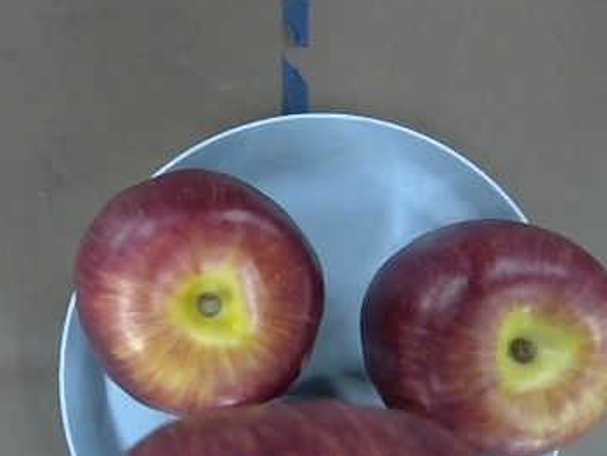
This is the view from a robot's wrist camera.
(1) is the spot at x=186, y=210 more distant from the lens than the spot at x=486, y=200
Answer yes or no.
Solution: No.
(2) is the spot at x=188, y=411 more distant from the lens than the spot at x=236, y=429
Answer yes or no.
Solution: Yes.
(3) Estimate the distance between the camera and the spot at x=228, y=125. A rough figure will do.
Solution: The camera is 12 inches from the spot at x=228, y=125.
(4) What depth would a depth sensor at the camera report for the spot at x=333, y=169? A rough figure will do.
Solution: It's 12 inches away.
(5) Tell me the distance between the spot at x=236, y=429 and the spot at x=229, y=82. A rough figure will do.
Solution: Just about 8 inches.
